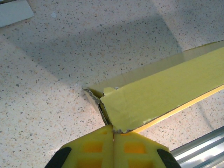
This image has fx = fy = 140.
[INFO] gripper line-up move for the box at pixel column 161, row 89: right 3 cm, up 3 cm
